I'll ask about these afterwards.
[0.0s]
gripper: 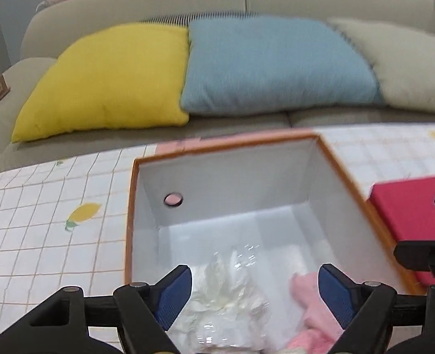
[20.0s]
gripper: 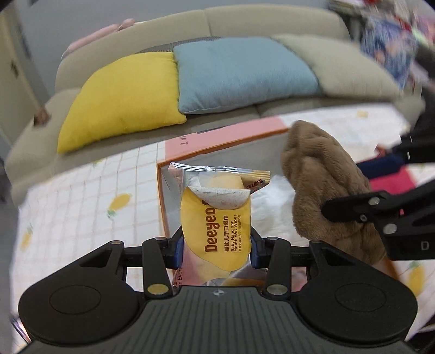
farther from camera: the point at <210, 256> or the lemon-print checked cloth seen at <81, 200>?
The lemon-print checked cloth seen at <81, 200>.
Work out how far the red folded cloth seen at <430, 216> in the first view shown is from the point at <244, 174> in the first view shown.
Approximately 21.1 centimeters.
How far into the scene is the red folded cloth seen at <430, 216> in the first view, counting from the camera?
Approximately 22.7 centimeters.
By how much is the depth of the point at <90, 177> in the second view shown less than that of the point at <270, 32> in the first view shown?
23.7 centimeters.
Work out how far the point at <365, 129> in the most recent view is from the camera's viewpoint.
Approximately 43.5 centimeters.
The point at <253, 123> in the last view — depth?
Approximately 48.0 centimeters.
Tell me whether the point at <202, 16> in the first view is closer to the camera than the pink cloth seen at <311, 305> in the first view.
No.
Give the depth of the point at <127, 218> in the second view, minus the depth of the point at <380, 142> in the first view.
-15.3 centimeters.
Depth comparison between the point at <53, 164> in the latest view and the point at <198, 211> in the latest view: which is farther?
The point at <53, 164> in the latest view.
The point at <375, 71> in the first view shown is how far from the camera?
Approximately 58.4 centimeters.
